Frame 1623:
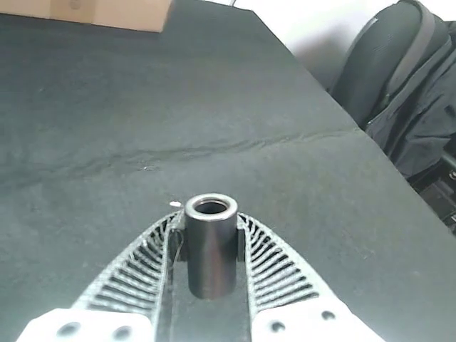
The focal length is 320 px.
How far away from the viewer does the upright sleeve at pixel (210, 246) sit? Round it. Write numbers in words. twelve centimetres
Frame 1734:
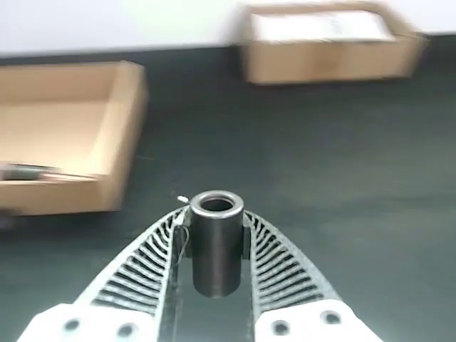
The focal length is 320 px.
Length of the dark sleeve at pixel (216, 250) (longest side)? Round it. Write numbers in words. four centimetres
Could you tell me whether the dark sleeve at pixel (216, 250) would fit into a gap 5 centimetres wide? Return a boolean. true
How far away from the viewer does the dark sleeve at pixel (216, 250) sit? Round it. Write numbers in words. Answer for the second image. twelve centimetres
